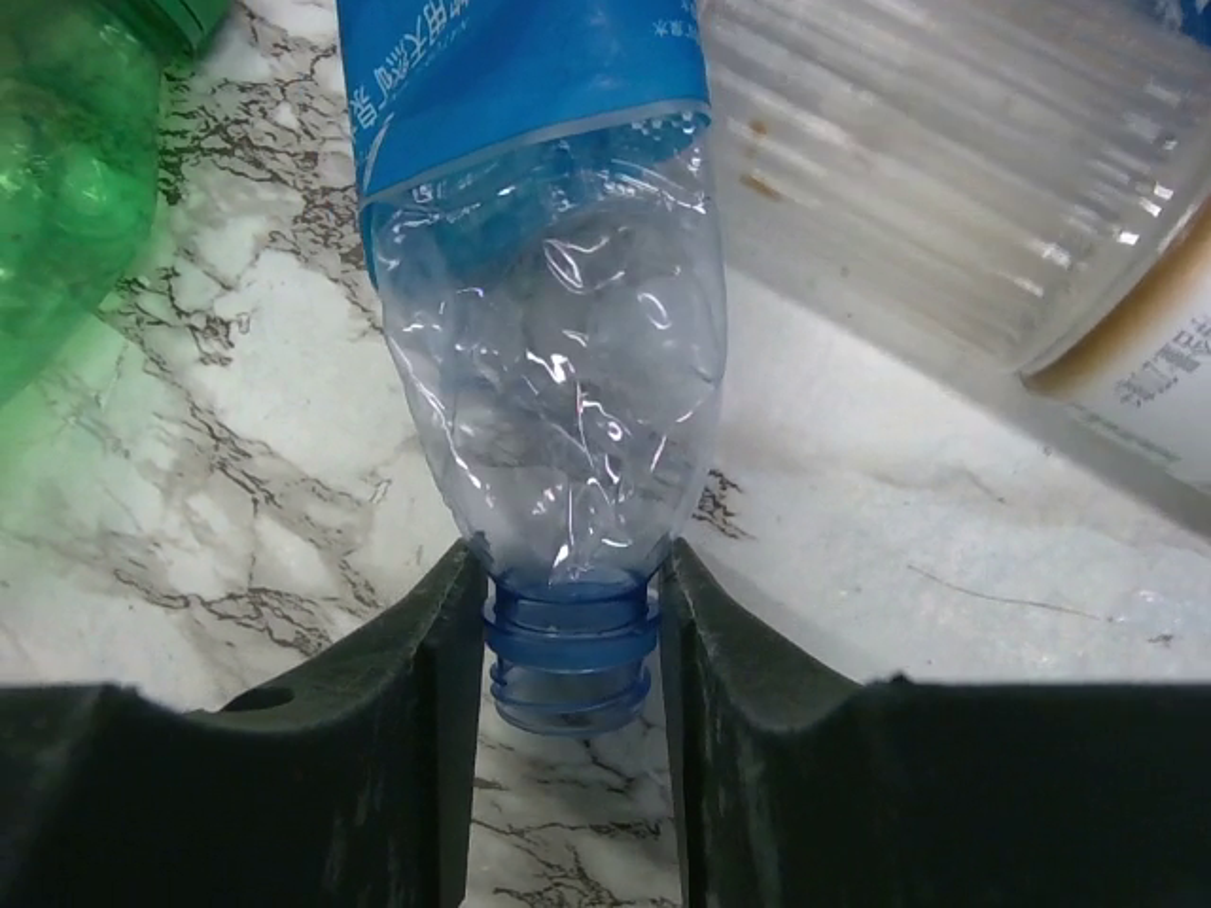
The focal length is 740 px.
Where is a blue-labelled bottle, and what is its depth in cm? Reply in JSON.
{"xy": [540, 227], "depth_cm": 12.7}
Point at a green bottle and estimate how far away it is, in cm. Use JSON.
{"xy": [82, 61], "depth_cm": 15.7}
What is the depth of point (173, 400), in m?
0.17
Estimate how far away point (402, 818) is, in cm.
7.8
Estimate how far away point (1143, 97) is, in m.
0.14
